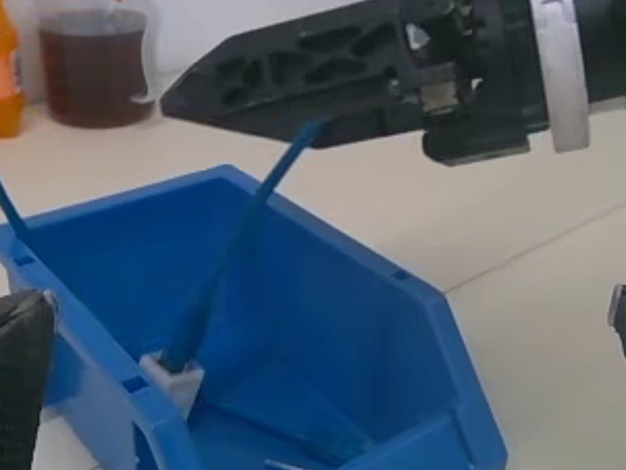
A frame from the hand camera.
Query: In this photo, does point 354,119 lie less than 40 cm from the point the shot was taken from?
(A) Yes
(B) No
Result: (A) Yes
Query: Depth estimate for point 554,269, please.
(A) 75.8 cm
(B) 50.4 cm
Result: (B) 50.4 cm
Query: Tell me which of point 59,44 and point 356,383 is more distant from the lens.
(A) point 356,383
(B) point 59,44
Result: (B) point 59,44
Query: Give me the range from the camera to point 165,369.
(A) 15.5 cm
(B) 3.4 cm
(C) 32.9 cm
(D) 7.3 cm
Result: (C) 32.9 cm
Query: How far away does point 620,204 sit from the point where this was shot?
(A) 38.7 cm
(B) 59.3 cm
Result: (B) 59.3 cm
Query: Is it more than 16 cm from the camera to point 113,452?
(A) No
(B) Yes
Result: (B) Yes
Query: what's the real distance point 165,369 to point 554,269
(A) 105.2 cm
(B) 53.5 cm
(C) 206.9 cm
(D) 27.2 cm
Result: (D) 27.2 cm
